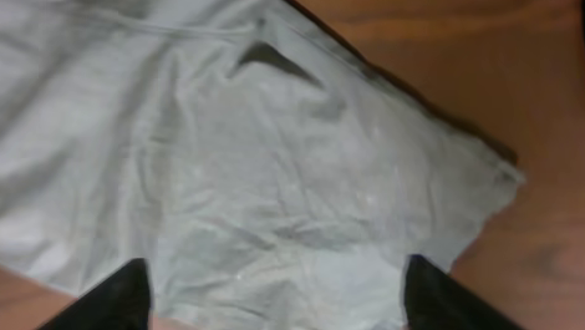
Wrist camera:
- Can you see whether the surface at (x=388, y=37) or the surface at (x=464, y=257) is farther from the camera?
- The surface at (x=464, y=257)
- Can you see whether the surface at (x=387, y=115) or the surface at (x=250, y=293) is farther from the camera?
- The surface at (x=250, y=293)
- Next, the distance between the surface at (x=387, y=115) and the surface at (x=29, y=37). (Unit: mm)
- 271 mm
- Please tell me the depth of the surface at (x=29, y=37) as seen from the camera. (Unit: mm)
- 279 mm
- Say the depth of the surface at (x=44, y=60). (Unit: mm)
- 285 mm
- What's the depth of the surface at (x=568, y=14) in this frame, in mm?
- 285 mm
